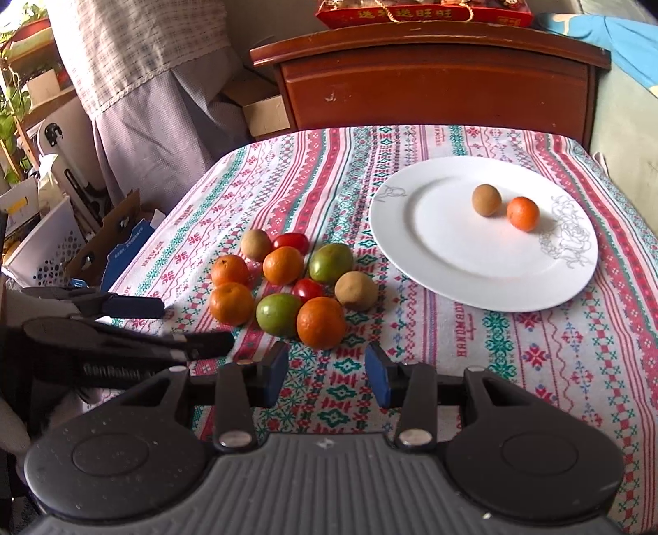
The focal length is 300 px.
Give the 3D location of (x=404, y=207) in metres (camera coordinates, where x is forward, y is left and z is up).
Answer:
(0.260, -0.071, 0.062)

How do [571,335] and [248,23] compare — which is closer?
[571,335]

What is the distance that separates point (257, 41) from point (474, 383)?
91.4 cm

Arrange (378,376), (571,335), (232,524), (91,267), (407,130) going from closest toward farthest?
(232,524)
(378,376)
(571,335)
(407,130)
(91,267)

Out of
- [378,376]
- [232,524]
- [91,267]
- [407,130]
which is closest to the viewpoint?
[232,524]

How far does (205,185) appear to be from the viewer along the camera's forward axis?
1.329 ft

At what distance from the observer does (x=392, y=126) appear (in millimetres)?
364

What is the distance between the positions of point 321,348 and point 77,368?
0.438 ft

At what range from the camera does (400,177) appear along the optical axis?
0.285 metres

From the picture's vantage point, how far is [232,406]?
0.069 metres

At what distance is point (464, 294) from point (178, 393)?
0.554 feet

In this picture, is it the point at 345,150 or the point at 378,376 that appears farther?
the point at 345,150

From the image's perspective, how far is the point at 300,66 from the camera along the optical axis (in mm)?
343

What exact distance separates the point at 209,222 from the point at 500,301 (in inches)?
11.91

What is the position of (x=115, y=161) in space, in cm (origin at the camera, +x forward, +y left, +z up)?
(51.7, 45.3, 25.0)

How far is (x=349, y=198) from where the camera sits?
0.296 metres

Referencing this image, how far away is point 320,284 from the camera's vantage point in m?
0.217

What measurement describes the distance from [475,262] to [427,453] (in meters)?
0.185

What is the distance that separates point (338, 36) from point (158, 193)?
1.608 feet

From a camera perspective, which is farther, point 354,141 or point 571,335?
point 354,141

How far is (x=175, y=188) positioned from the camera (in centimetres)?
58.1

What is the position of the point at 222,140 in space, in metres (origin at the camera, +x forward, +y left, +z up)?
(0.551, 0.206, 0.275)

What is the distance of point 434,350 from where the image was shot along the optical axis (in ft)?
0.553
